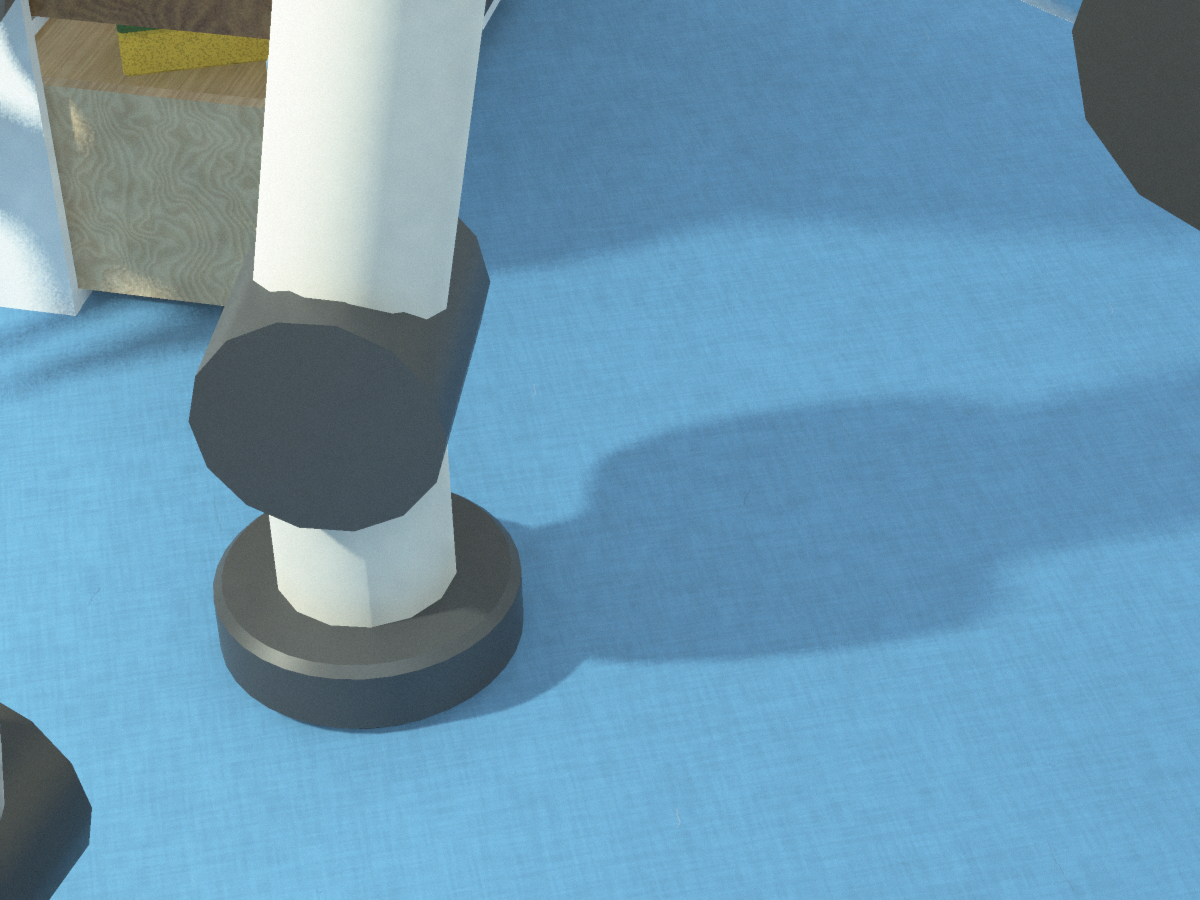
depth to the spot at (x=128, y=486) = 116.8 centimetres.
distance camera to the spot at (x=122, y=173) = 123.7 centimetres.
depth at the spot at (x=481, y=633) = 103.3 centimetres.
